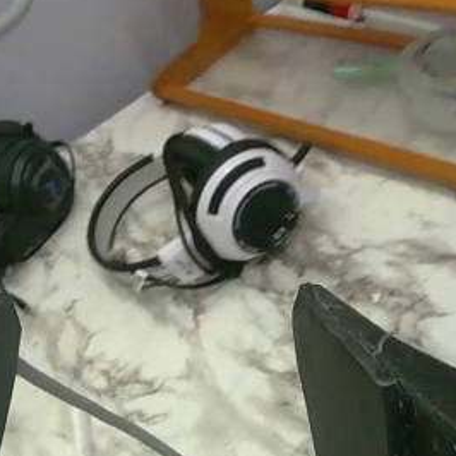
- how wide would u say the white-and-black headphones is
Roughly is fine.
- About 141mm.
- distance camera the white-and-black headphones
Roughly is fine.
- About 538mm.
